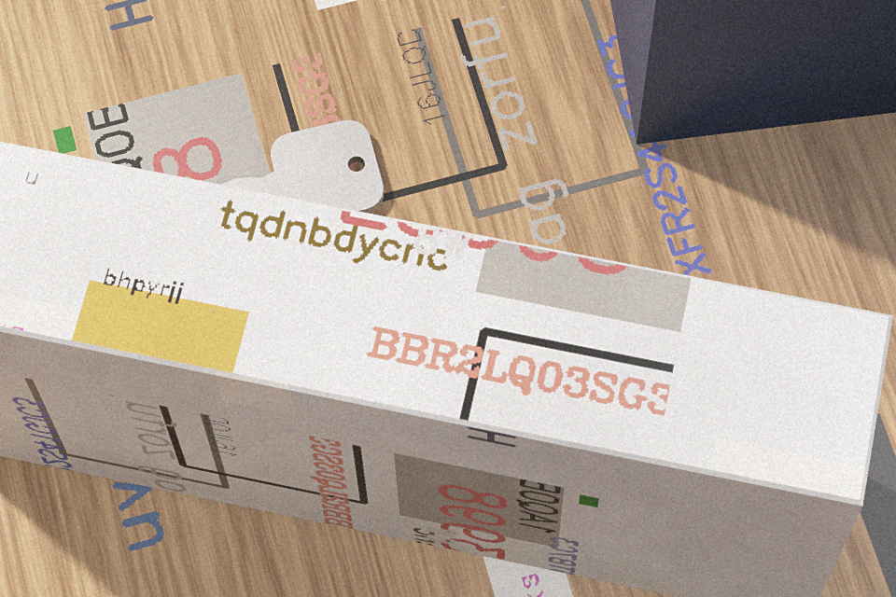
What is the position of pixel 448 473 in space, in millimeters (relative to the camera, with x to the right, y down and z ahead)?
(0, 35, 481)

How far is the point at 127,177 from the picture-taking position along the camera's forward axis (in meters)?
0.474

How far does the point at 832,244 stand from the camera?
55.7cm

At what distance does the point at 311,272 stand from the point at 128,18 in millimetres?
141

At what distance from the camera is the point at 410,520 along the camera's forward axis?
51.5cm

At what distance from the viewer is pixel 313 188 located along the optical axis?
0.560 m

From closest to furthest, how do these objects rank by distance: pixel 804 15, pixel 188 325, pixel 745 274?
pixel 188 325 → pixel 804 15 → pixel 745 274

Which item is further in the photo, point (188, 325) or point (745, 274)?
point (745, 274)

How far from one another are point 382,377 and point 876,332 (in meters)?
0.094

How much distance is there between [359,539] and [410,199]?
0.083 meters

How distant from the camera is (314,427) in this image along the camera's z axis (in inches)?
18.65

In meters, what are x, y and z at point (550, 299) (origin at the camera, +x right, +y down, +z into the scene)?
(0.019, 0.000, 0.463)

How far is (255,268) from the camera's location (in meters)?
0.466

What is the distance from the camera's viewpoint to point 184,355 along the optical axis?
0.459 meters

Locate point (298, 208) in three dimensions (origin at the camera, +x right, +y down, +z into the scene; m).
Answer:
(-0.029, -0.017, 0.471)

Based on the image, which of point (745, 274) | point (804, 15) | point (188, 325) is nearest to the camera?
point (188, 325)

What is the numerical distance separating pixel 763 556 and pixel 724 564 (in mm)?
13

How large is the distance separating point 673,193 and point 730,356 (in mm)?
110

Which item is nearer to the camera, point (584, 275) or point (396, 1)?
point (584, 275)

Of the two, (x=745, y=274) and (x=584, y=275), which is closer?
(x=584, y=275)

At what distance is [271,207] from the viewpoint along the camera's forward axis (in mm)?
471

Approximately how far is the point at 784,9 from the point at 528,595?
13.7 centimetres

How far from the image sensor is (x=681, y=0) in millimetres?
507
